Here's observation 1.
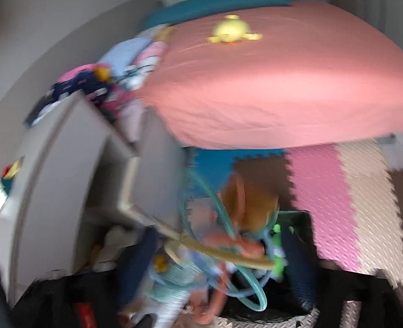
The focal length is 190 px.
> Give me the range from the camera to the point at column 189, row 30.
120.7 cm
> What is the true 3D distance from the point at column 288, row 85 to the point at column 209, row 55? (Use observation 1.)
41.8 cm
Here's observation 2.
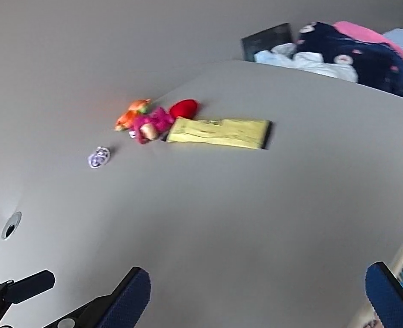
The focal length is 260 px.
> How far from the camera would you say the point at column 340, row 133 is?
27.7 cm
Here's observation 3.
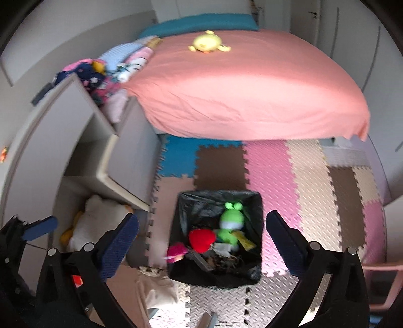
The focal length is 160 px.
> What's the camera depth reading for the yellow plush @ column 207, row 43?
71.1 cm
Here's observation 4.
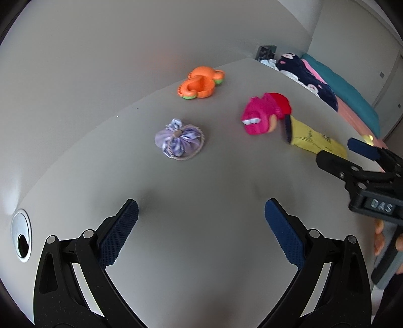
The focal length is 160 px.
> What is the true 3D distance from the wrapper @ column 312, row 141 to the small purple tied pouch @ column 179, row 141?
16.3 cm
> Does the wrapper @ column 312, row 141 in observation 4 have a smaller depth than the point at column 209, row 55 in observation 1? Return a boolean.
True
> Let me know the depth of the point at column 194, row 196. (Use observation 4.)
12.7 cm
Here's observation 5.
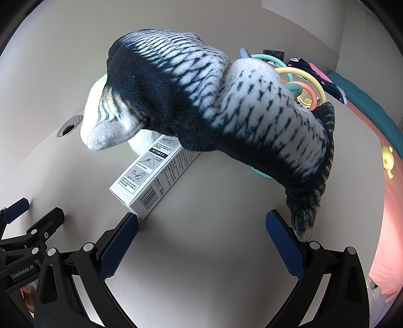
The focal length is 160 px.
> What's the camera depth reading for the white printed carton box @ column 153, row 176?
12.6 cm
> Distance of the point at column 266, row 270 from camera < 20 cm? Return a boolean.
True
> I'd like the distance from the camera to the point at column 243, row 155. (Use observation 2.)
30.2 cm
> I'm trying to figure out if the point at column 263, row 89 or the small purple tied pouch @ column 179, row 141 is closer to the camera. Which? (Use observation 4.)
The small purple tied pouch @ column 179, row 141
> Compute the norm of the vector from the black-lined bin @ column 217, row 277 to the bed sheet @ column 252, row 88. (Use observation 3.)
82.1 cm
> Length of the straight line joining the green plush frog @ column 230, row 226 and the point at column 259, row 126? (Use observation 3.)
55.1 cm
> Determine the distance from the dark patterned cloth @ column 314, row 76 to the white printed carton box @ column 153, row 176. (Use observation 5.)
70.4 cm
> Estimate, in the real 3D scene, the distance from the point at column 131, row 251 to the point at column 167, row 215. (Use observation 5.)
4.8 cm
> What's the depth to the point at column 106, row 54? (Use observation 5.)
19.6 cm
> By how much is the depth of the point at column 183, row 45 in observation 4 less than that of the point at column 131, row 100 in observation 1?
62.8 cm
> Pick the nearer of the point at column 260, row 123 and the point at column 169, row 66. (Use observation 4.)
The point at column 260, row 123
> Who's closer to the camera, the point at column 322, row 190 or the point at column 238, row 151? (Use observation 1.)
The point at column 322, row 190
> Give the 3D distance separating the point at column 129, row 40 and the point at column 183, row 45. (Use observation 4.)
8.8 cm
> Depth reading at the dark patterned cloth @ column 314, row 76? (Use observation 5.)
41.7 cm
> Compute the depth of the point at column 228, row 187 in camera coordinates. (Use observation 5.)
14.7 cm
